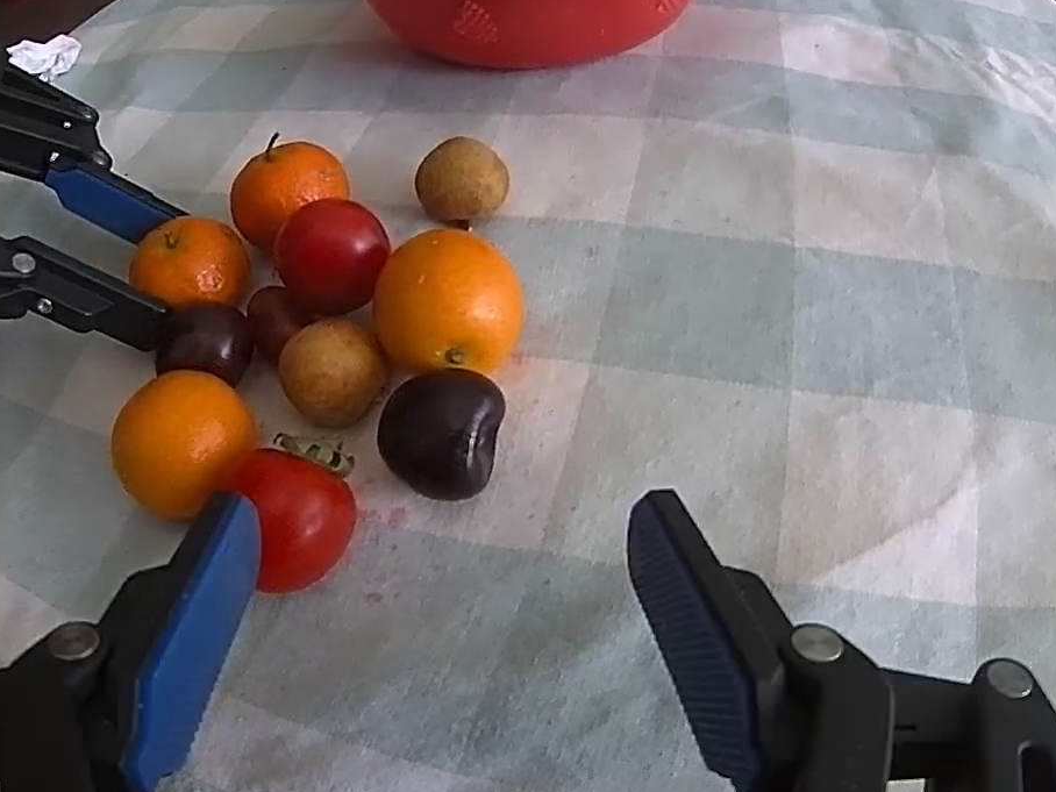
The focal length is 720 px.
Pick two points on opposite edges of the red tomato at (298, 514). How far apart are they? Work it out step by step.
Actual size ≈ 2.9 cm
Edges: (281, 452), (317, 582)
Size in the image = √((317 − 281)² + (582 − 452)²) = 135 px
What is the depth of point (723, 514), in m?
0.14
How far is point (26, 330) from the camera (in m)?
0.23
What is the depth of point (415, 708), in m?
0.13
